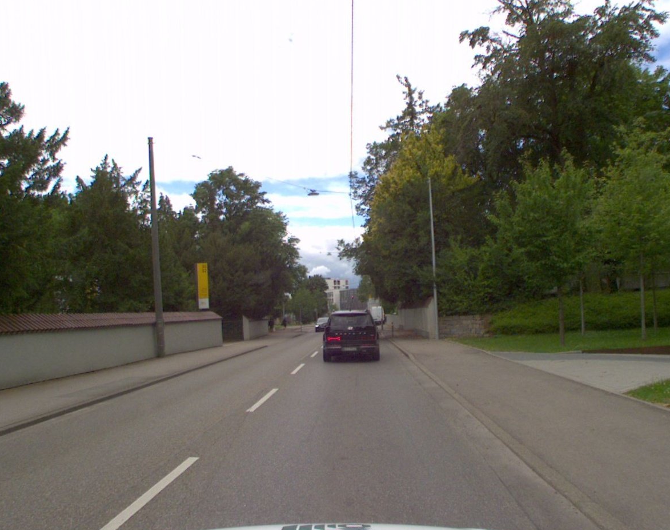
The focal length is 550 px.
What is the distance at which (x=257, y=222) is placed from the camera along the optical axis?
168 feet

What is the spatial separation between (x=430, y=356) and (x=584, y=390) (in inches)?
379

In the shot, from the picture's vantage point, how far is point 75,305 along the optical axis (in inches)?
919

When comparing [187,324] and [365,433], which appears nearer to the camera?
[365,433]

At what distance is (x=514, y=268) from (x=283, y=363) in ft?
45.4

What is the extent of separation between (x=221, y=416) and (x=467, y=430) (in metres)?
3.77

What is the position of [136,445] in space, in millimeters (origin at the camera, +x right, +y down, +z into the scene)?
(-2424, 2172, 6533)

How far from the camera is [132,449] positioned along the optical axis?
6461 mm

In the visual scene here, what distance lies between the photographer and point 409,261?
112 ft

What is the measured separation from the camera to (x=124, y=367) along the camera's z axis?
19.9 m

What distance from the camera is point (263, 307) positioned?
45.2 metres

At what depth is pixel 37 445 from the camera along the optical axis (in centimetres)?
703

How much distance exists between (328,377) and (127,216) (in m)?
19.1

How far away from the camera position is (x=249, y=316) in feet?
142

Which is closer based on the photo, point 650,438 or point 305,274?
point 650,438

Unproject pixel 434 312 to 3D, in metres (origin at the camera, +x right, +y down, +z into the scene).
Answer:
(5.21, 2.50, 29.06)

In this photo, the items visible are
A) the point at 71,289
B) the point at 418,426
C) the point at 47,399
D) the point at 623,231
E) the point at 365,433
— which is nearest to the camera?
the point at 365,433

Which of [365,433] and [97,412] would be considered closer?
[365,433]

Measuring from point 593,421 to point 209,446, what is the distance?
4905 millimetres

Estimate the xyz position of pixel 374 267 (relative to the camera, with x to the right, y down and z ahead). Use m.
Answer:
(2.24, 0.22, 31.72)

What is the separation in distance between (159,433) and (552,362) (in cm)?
1105

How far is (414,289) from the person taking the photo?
1236 inches

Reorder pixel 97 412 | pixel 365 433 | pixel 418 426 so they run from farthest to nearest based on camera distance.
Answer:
pixel 97 412
pixel 418 426
pixel 365 433
